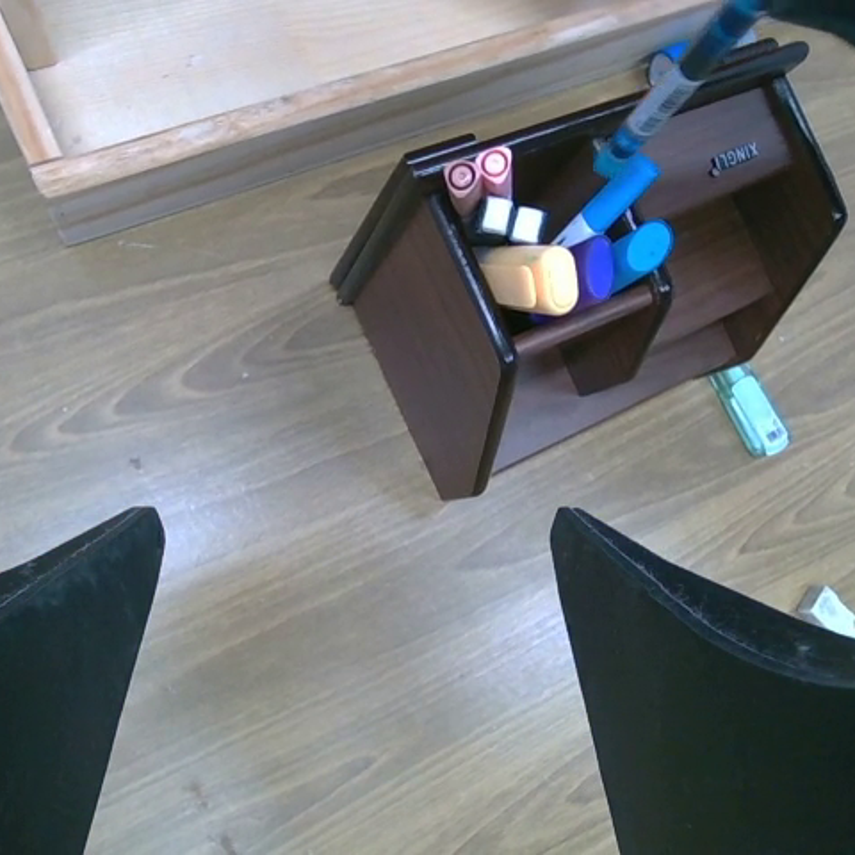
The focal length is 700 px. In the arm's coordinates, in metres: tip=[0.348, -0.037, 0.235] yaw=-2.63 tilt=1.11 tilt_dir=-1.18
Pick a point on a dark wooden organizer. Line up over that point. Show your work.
Dark wooden organizer: pixel (437, 366)
Spot straight below the gripper: (279, 566)
Error right in the picture ≈ 0.061 m
Error up in the picture ≈ 0.085 m
Picture right, in the arm's axes = (cos(yaw), sin(yaw)) = (cos(-2.63), sin(-2.63)) = (-0.872, -0.490)
Picture up, in the arm's axes = (-sin(yaw), cos(yaw)) = (0.490, -0.872)
Move = error right × picture right + error up × picture up = 0.061 × (-0.872, -0.490) + 0.085 × (0.490, -0.872) = (-0.012, -0.104) m
New position = tip + move = (0.348, -0.037) + (-0.012, -0.104) = (0.336, -0.141) m
Distance to move = √((-0.012)² + (-0.104)²) = 0.105 m
Lined up already (within 0.02 m)? 0.105 ≥ 0.02, so no
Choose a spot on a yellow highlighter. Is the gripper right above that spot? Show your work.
Yellow highlighter: pixel (533, 278)
Spot straight below the gripper: (279, 566)
Error right in the picture ≈ 0.071 m
Error up in the picture ≈ 0.089 m
Picture right, in the arm's axes = (cos(yaw), sin(yaw)) = (cos(-2.63), sin(-2.63)) = (-0.872, -0.490)
Picture up, in the arm's axes = (-sin(yaw), cos(yaw)) = (0.490, -0.872)
Move = error right × picture right + error up × picture up = 0.071 × (-0.872, -0.490) + 0.089 × (0.490, -0.872) = (-0.018, -0.112) m
New position = tip + move = (0.348, -0.037) + (-0.018, -0.112) = (0.330, -0.149) m
Distance to move = √((-0.018)² + (-0.112)²) = 0.113 m
Lined up (within 0.02 m)? 0.113 ≥ 0.02, so no
